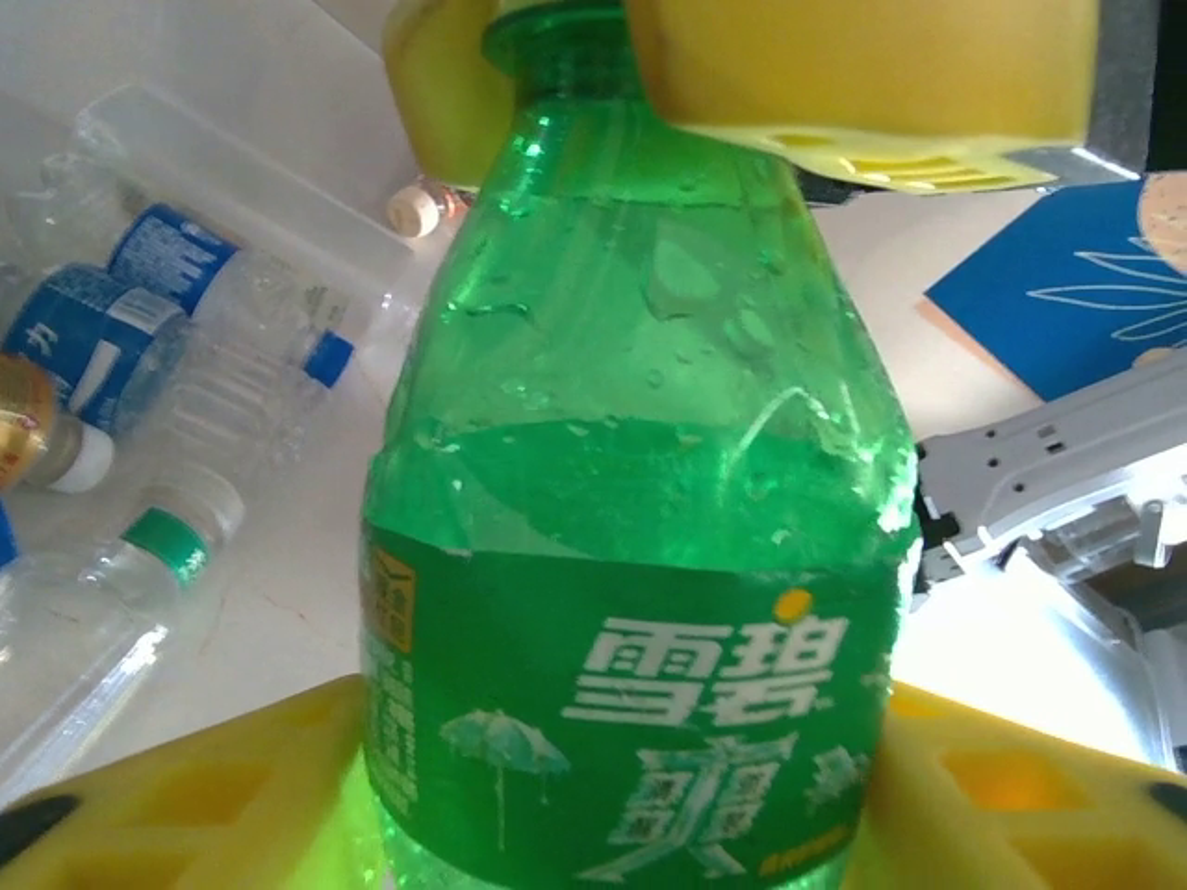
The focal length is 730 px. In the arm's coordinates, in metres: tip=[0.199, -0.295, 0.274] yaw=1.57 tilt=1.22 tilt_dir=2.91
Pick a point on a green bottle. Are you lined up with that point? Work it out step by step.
Green bottle: pixel (640, 547)
Going straight down, the gripper lands at: (606, 715)
Offset right in the image ≈ -0.023 m (as if seen from straight overhead; perspective puts the point's pixel right of the landing spot)
Offset up in the image ≈ -0.006 m (as if seen from straight overhead; perspective puts the point's pixel above the landing spot)
Image right, in the arm's axes = (cos(yaw), sin(yaw)) = (cos(1.57), sin(1.57)) = (0.001, 1.000)
Image up, in the arm's axes = (-sin(yaw), cos(yaw)) = (-1.000, 0.001)
Move = offset right × image right + offset up × image up = -0.023 × (0.001, 1.000) + (-0.006) × (-1.000, 0.001) = (0.006, -0.023) m
Goal = tip + move = (0.199, -0.295) + (0.006, -0.023) = (0.205, -0.318) m
Distance to move = √(0.006² + (-0.023)²) = 0.024 m
Lined up (within 0.02 m)? 0.024 ≥ 0.02, so no
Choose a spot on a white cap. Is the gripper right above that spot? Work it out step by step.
White cap: pixel (97, 453)
Going straight down, the gripper lands at: (606, 715)
Offset right in the image ≈ -0.110 m
Offset up in the image ≈ 0.160 m
Image right, in the arm's axes = (cos(yaw), sin(yaw)) = (cos(1.57), sin(1.57)) = (0.001, 1.000)
Image up, in the arm's axes = (-sin(yaw), cos(yaw)) = (-1.000, 0.001)
Move = offset right × image right + offset up × image up = -0.110 × (0.001, 1.000) + 0.160 × (-1.000, 0.001) = (-0.160, -0.110) m
Goal = tip + move = (0.199, -0.295) + (-0.160, -0.110) = (0.039, -0.405) m
Distance to move = √((-0.160)² + (-0.110)²) = 0.194 m
Lined up (within 0.02 m)? 0.194 ≥ 0.02, so no
